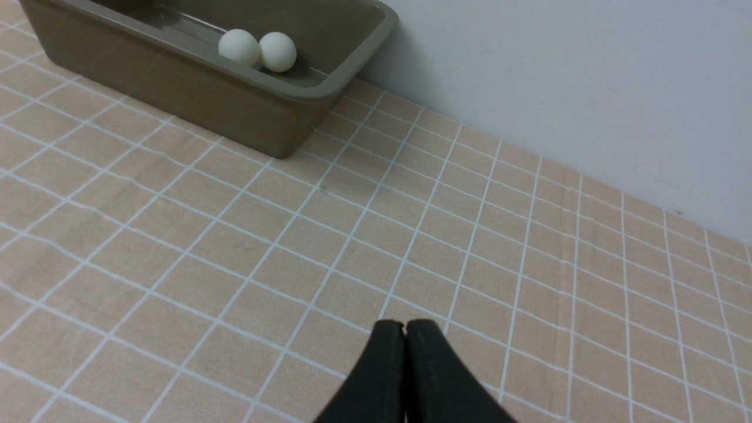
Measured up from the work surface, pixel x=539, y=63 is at 9.7 cm.
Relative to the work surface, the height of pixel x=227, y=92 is 6.0 cm.
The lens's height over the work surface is 30.9 cm.
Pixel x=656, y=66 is 13.9 cm above the work surface.
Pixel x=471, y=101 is 2.7 cm above the work surface.
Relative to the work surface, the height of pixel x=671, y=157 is 6.0 cm.
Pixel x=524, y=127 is 2.3 cm above the work surface.
